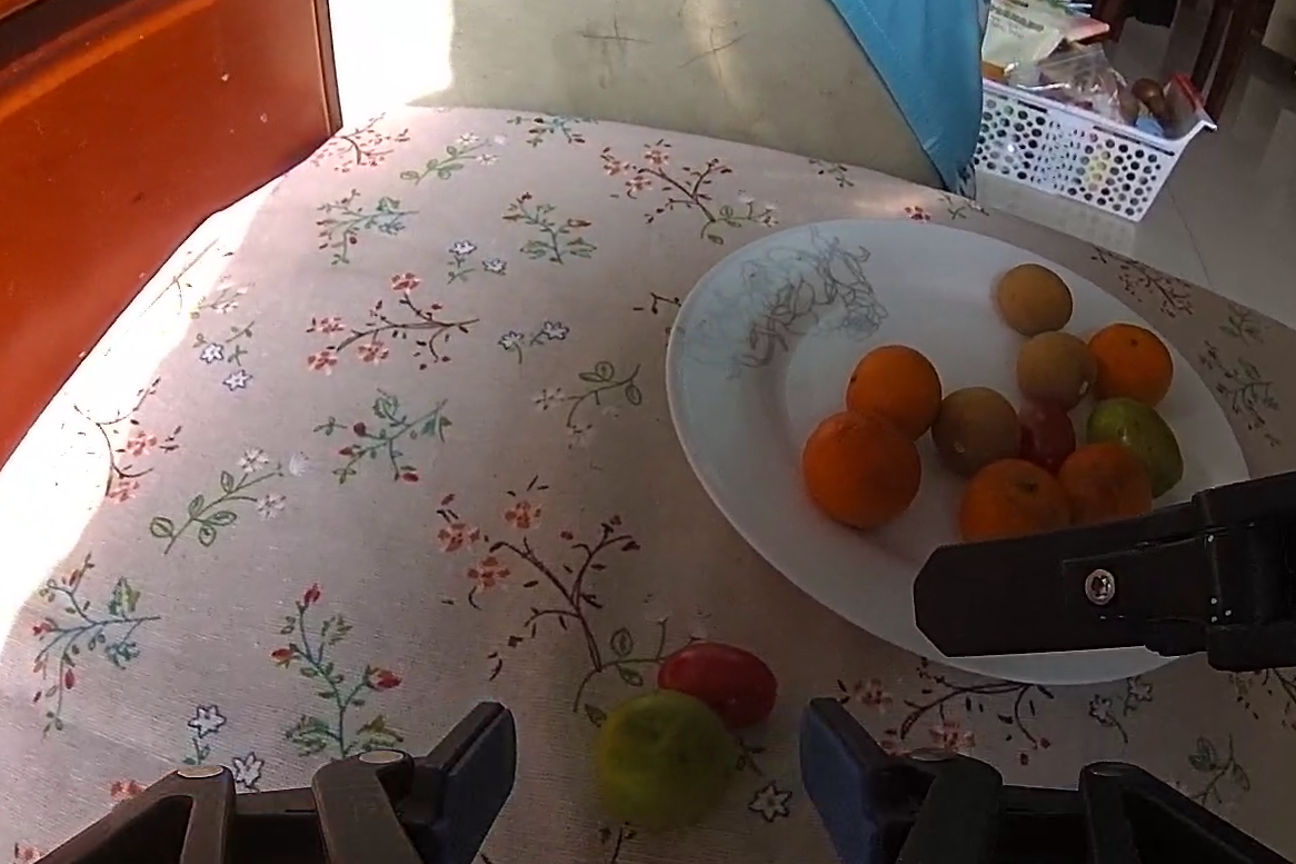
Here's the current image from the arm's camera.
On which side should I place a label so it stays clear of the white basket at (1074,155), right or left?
Left.
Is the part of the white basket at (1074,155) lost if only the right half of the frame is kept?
No.
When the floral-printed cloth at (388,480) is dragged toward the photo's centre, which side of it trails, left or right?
Left.
